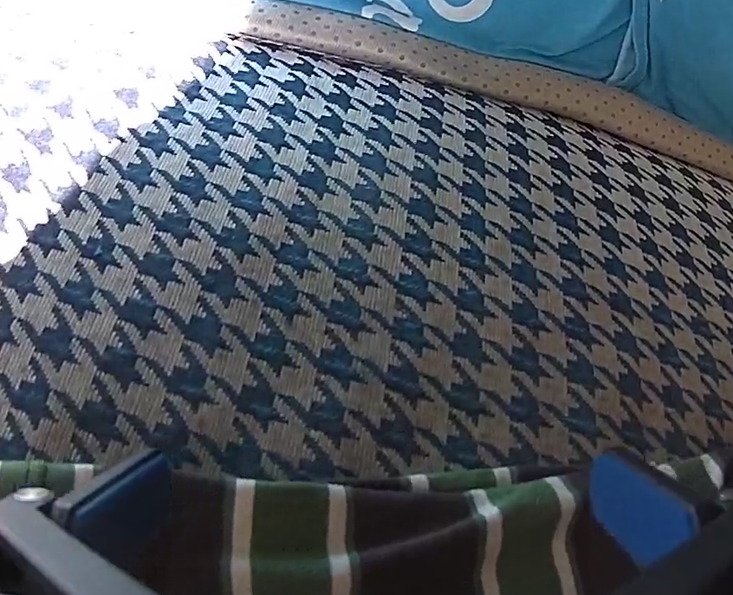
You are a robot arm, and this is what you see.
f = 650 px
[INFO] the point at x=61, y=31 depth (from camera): 30.9 cm
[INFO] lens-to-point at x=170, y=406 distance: 20.7 cm
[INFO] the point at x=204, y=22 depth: 34.2 cm
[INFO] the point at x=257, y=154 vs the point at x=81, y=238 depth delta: 5.1 cm
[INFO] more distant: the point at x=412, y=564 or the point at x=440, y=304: the point at x=440, y=304
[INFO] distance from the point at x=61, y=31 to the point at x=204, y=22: 8.3 cm
